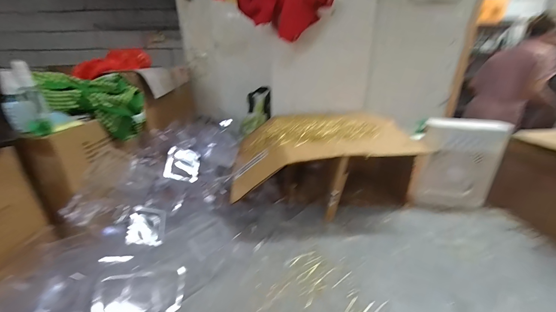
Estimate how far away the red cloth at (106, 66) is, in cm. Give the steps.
Edge pixels: (71, 73), (150, 56)
Actual size ≈ 24.3 cm
Apparent size = sqrt((150 - 71)^2 + (73 - 56)^2) = 81 px
Focal length ≈ 240 px
Distance = focal length * actual size / apparent size = 240 * 24.3 / 81 = 72.0 cm
